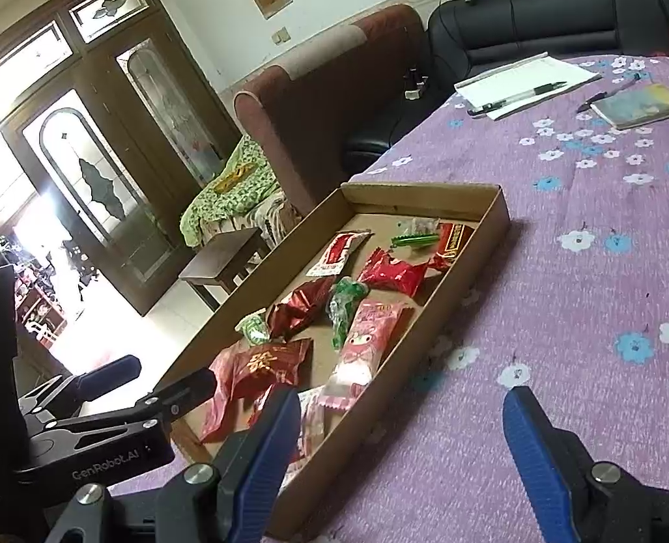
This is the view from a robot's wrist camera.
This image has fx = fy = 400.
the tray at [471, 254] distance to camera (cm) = 27
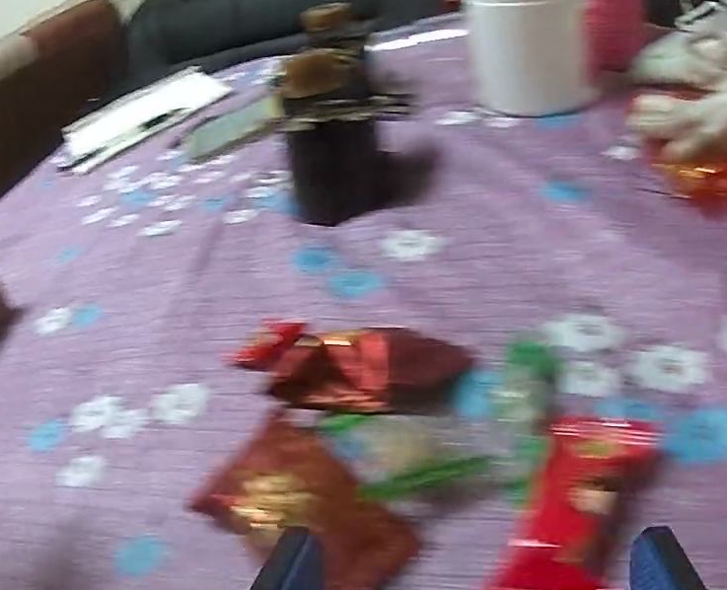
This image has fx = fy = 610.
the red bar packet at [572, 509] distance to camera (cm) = 15
